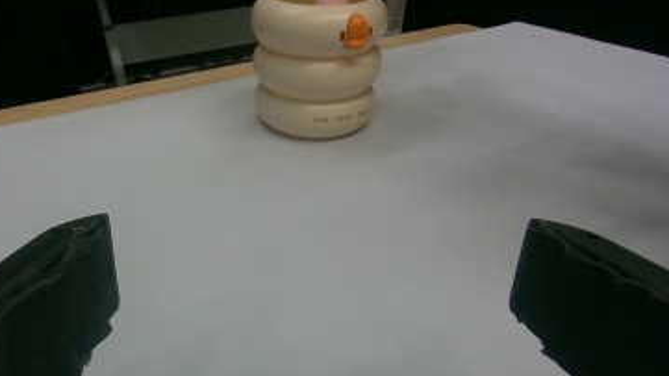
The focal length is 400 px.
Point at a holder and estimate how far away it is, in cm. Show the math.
Position in the image: (319, 73)
Edge pixels: (254, 66), (378, 66)
Size in the image = 378 - 254 = 124 px
True size ≈ 9.4 cm
Depth = focal length * true size / size in the image = 400 * 9.4 / 124 = 30.3 cm
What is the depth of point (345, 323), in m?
0.191
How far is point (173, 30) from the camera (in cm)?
158.7
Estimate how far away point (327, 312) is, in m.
0.196
